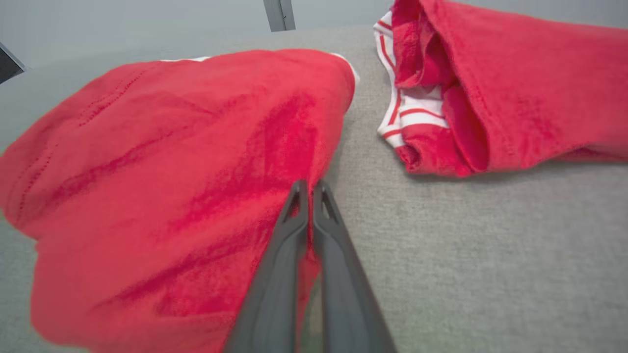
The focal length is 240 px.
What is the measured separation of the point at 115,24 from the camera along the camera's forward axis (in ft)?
2.160

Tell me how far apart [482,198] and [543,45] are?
106 mm

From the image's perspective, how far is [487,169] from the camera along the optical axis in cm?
11.8

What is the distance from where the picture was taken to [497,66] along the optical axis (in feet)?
0.437

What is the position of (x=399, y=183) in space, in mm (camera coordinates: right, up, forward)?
(50, -5, 138)

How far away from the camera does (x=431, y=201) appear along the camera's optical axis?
0.425 feet

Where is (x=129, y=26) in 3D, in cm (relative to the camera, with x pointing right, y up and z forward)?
(-51.0, 41.3, 65.8)

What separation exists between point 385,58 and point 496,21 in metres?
0.086

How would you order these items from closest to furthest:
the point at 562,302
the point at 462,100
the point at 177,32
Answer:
1. the point at 562,302
2. the point at 462,100
3. the point at 177,32

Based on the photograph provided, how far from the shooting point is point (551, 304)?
98 millimetres

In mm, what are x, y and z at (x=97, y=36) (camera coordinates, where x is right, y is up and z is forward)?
(-639, 412, 695)

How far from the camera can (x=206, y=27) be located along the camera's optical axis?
62.6 cm

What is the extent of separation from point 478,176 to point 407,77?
0.278 feet

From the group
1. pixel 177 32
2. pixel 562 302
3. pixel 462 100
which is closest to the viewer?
pixel 562 302

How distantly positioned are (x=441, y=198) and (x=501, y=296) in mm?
50

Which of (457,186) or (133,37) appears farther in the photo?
(133,37)

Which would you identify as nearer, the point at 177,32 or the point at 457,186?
the point at 457,186

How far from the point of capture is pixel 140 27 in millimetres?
654

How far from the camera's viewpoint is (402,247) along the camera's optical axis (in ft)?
0.387

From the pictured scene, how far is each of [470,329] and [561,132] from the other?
104 millimetres

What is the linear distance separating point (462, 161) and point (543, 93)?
0.184 feet

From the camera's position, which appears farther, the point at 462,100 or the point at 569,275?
the point at 462,100

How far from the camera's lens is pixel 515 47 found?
0.459ft
